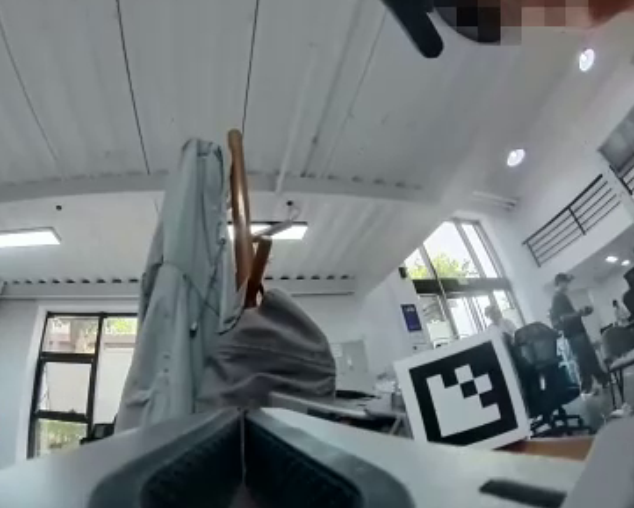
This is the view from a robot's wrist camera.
How far back from the lens is the pale garment seen at (183, 275)? Report lengths in metres.
0.28 meters
How far back from the lens is the surface at (248, 259)? Report lengths in metres.
0.37 meters
How far back from the lens is the surface at (399, 290)? Report lengths in metres.
4.63 meters
How far back from the lens is the surface at (452, 246)? Report lengths in metres.
6.30 meters
How far back from the lens is the surface at (297, 210)? Report lengths in metres.
2.54 meters
How far back from the lens is the surface at (441, 146)? Report lengths in metres.
2.25 meters
Estimate how far the pale garment seen at (183, 275) lies from the surface at (441, 146) in the physical scene. Report lengths in metres.
2.52 meters
